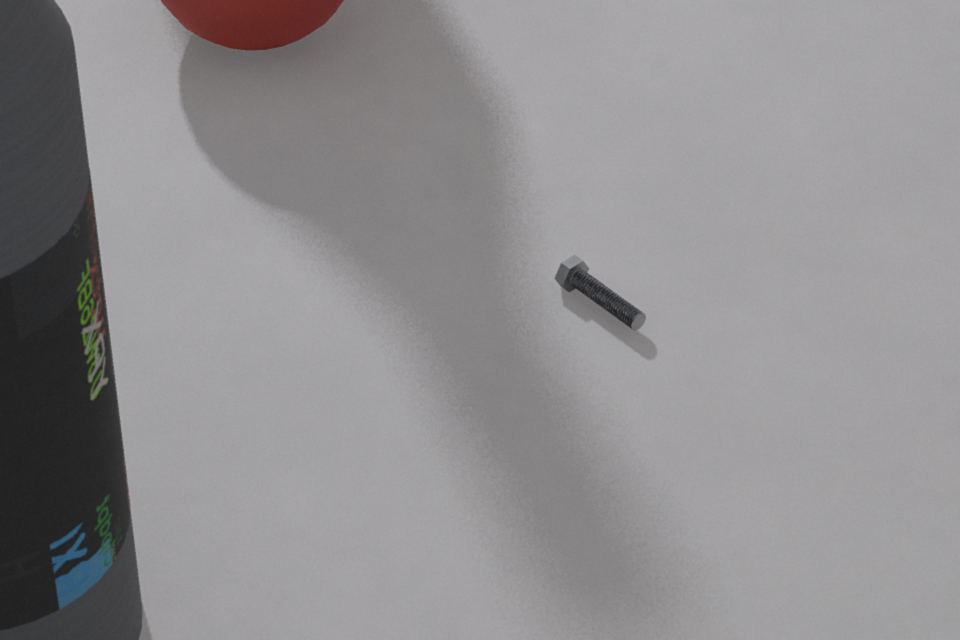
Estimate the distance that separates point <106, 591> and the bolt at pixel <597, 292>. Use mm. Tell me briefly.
Around 191 mm.

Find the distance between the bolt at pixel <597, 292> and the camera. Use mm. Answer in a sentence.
Its depth is about 831 mm.

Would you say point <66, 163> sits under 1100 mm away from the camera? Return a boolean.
True

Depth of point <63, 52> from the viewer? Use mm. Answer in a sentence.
It's roughly 616 mm from the lens.

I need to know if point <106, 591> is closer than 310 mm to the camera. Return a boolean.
False

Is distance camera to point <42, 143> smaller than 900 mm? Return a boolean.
True

